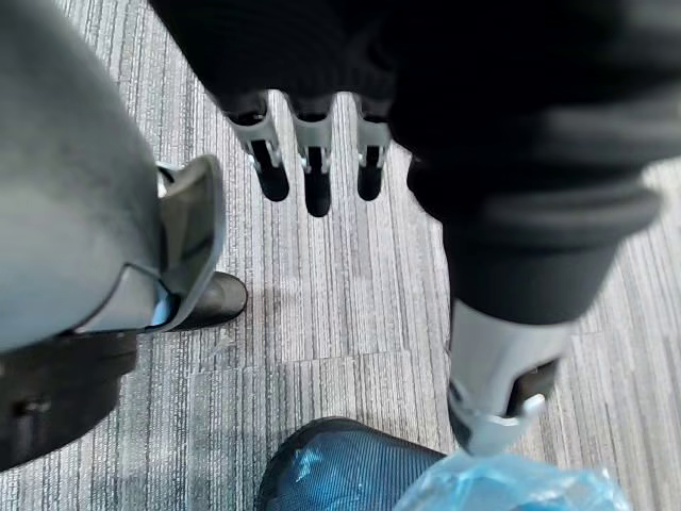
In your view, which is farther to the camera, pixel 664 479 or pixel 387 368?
pixel 664 479

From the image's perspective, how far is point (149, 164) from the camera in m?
0.106

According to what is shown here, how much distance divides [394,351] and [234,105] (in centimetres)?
41.0

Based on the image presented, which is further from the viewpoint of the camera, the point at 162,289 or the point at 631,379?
the point at 631,379

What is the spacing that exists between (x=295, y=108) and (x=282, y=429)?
1.263 feet

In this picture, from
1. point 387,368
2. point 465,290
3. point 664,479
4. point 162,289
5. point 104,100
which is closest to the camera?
point 465,290

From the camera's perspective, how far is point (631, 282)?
71.8 centimetres

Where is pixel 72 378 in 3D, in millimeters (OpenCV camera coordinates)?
(-88, 36, 103)

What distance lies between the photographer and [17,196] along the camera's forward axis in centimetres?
6.2

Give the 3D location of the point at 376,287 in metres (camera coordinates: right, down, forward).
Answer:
(0.039, 0.033, 0.472)

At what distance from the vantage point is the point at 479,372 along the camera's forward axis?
69mm

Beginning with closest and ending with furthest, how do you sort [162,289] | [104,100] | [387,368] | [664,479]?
[104,100]
[162,289]
[387,368]
[664,479]

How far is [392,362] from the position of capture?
45.4 cm

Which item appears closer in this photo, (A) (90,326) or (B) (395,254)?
(A) (90,326)

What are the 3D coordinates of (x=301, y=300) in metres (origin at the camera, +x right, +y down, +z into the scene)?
(-0.064, 0.047, 0.432)

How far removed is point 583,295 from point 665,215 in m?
1.128

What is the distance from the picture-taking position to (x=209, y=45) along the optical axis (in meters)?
0.063

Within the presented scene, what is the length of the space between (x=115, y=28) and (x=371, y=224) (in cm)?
41.1

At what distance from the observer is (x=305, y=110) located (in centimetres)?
10.9

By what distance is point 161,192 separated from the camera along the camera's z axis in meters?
0.134

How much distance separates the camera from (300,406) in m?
0.403

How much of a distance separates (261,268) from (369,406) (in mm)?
233

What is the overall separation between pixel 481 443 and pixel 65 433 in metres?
0.128
